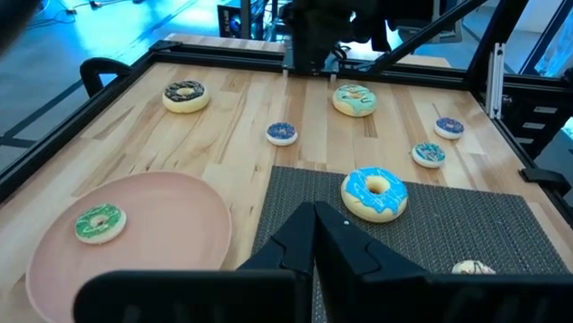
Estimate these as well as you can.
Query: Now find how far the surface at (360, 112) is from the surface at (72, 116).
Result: The distance of the surface at (72, 116) from the surface at (360, 112) is about 19.2 inches.
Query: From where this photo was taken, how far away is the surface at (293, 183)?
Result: Judging by eye, the surface at (293, 183) is 16.1 inches from the camera.
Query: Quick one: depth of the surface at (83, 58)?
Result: The surface at (83, 58) lies at roughly 108.1 inches from the camera.
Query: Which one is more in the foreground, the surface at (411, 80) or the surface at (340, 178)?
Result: Comparing how far the surface at (411, 80) and the surface at (340, 178) are from the camera, the nearer is the surface at (340, 178).
